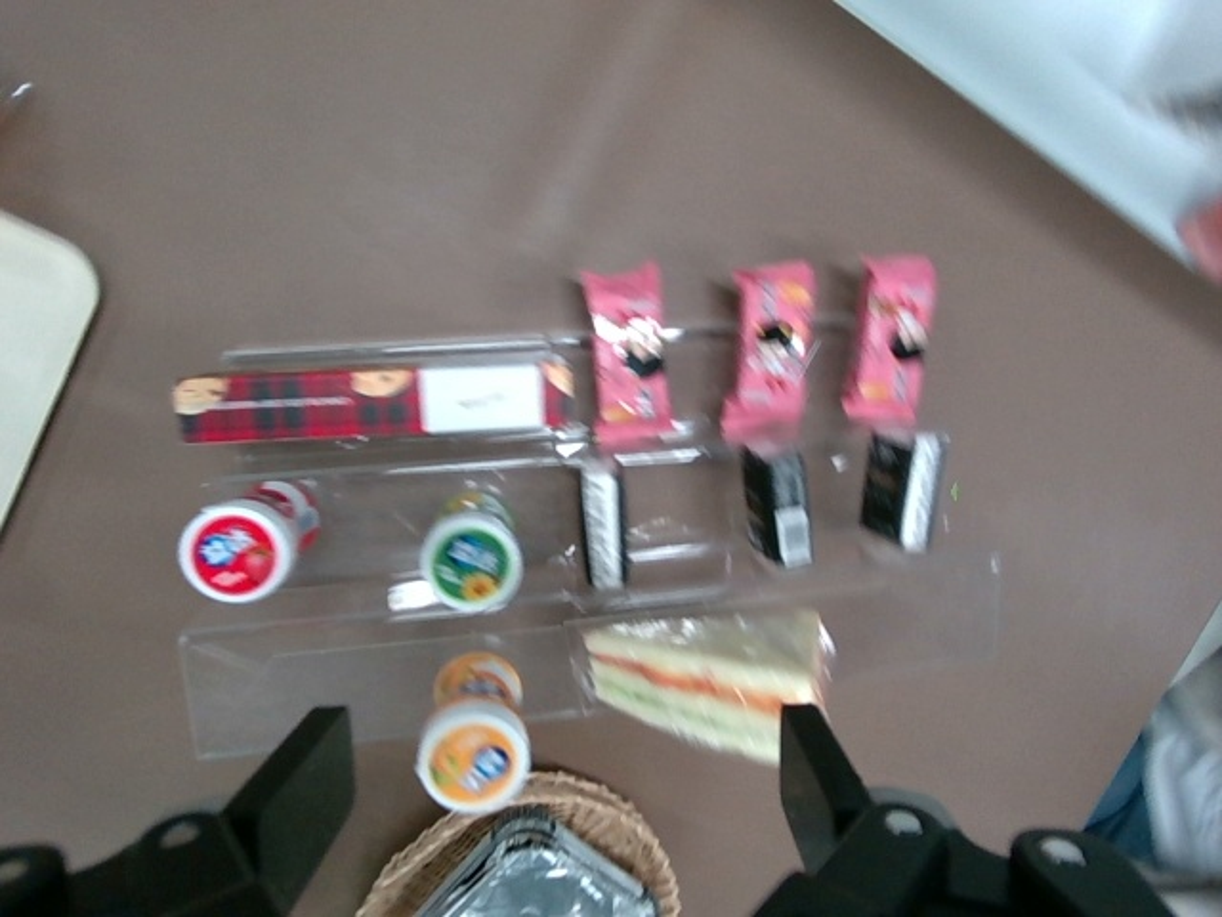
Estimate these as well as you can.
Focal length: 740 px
the longer sandwich wedge width estimate (centimeters): 7.7
lens-to-red box distance (centimeters): 45.4
true distance the longer sandwich wedge at [707, 673] to the red box at [373, 402] (centimeters): 25.7
